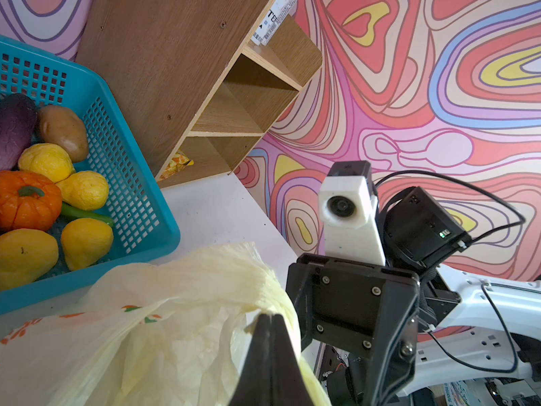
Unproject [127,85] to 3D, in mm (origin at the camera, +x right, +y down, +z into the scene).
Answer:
(-248, -191, 387)

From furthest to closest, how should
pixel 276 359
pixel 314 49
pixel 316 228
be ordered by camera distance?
pixel 316 228 > pixel 314 49 > pixel 276 359

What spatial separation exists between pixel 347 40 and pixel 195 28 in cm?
46.0

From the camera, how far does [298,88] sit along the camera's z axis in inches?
21.86

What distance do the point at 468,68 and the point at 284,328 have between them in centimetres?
70.7

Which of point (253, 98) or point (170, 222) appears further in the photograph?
point (253, 98)

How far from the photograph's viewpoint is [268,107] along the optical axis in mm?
622

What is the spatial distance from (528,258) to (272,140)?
28.47 inches

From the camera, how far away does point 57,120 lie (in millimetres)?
347

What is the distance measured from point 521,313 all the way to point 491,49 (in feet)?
1.715

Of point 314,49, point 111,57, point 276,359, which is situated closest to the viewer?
point 276,359

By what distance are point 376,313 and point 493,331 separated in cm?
32.6

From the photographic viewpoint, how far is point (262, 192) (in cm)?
80.3

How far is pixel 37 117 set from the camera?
13.26 inches

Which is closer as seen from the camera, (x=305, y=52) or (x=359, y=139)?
(x=305, y=52)

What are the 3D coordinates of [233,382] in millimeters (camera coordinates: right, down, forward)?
(-19, 84, 115)

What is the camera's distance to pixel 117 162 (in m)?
0.368

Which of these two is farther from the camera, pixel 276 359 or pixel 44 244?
pixel 44 244

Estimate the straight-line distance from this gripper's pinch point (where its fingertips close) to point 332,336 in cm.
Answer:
12.9

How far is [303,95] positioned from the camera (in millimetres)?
677

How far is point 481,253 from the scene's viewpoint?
1.941 feet

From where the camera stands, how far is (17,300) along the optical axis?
18.0 centimetres

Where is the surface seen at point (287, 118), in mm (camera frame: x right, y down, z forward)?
(54, -249, 710)

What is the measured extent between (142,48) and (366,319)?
18.16 inches

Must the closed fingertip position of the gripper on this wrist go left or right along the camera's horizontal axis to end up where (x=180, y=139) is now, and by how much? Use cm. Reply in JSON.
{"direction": "left", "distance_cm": 14.7}

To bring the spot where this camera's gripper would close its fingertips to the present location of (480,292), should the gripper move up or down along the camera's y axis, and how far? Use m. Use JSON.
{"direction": "down", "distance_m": 0.054}

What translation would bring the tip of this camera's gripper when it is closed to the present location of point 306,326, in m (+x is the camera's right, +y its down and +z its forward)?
(0.032, 0.048, 0.098)
